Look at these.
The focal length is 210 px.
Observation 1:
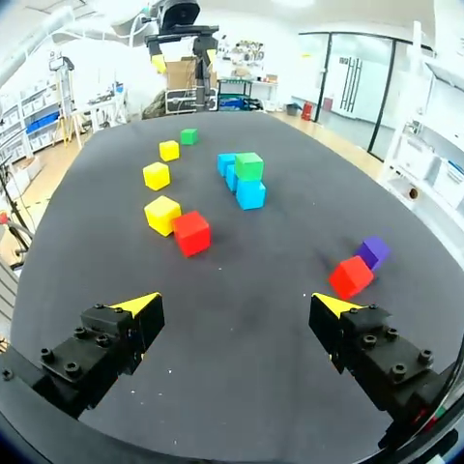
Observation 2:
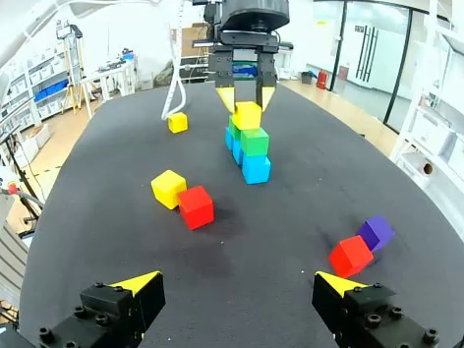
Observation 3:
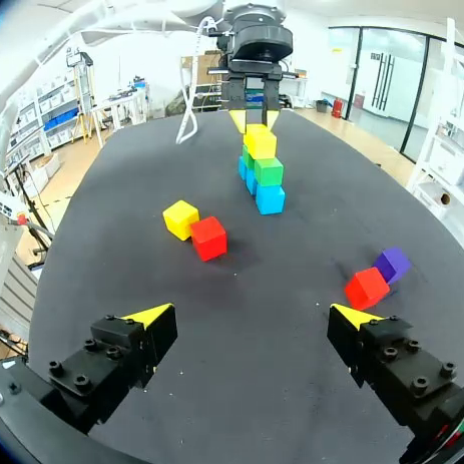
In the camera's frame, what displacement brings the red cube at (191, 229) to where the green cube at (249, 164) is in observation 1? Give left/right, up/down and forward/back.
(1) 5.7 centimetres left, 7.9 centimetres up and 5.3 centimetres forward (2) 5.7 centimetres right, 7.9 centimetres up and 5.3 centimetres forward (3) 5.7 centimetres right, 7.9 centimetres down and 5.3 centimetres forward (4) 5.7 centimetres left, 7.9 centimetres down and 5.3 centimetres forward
2
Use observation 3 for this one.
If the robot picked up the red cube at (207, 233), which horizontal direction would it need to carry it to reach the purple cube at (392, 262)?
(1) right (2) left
1
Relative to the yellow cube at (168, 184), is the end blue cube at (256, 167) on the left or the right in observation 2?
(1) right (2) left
1
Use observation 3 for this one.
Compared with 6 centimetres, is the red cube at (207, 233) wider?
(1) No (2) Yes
1
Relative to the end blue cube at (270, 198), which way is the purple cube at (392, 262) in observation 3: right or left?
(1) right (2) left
1
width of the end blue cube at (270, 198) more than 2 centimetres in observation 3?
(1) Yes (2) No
1
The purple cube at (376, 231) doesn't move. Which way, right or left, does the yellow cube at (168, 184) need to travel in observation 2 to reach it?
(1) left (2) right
2
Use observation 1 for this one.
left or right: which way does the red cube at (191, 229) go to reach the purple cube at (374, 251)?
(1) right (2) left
1
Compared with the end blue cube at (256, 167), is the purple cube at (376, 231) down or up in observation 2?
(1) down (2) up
1
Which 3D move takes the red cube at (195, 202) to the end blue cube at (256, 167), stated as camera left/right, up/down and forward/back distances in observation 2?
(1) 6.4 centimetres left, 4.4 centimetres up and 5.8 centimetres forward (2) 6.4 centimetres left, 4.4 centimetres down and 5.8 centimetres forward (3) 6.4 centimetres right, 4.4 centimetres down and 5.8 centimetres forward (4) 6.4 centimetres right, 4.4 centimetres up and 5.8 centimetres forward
4
